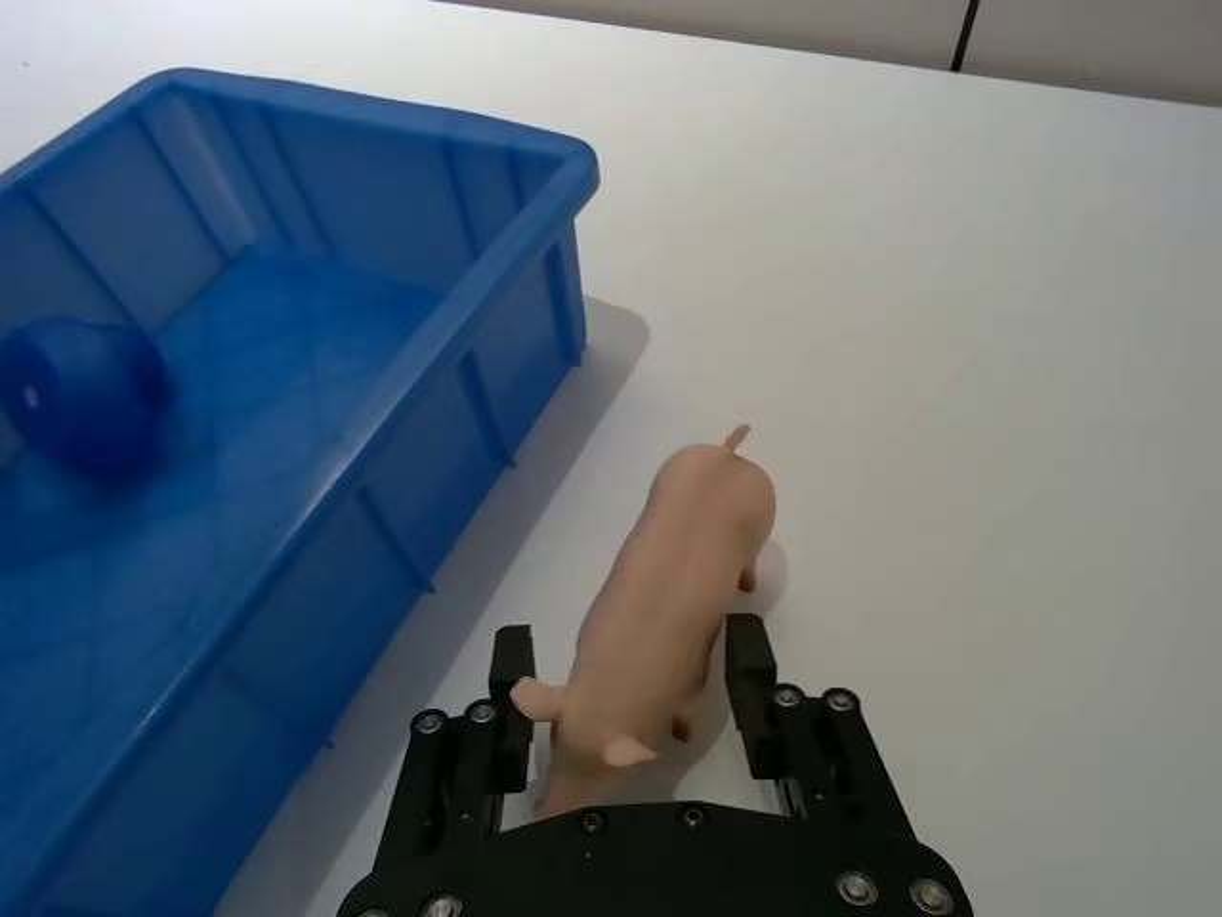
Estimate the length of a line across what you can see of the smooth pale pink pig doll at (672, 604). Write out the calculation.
Physical span ~ 9.2 cm
Edge pixels: (537, 812), (762, 468)
Span in the image = sqrt((762 - 537)**2 + (812 - 468)**2) = 411 px
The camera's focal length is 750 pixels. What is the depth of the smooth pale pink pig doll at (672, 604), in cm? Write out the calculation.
Distance = focal length * physical span / span in the image = 750 * 9.2 / 411 = 16.8 cm
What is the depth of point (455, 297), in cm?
18.1
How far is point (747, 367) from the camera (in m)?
0.257
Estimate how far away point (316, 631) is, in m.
0.171
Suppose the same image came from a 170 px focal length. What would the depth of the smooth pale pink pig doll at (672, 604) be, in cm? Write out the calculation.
Distance = focal length * physical span / span in the image = 170 * 9.2 / 411 = 3.8 cm
